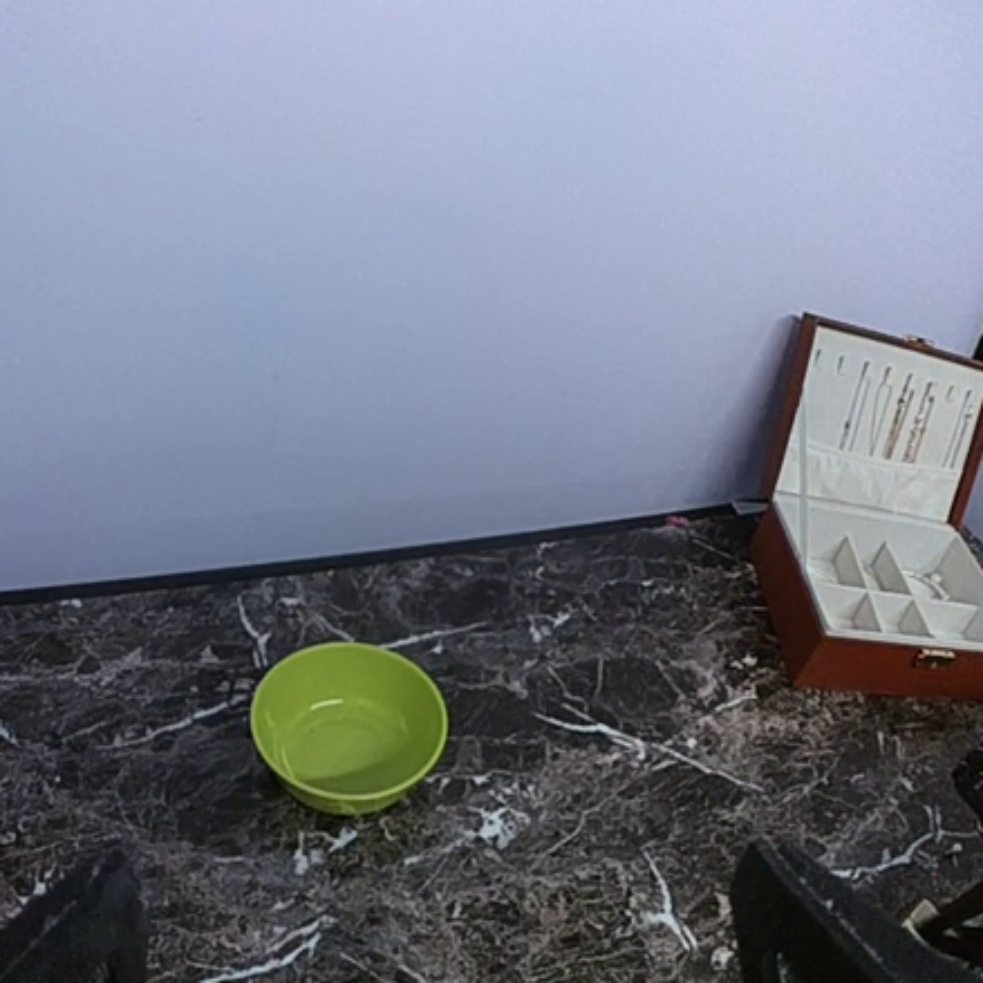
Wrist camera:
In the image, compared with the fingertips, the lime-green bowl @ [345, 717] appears higher.
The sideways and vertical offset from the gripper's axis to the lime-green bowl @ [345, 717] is 54 mm left and 234 mm down.
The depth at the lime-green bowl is 470 mm.
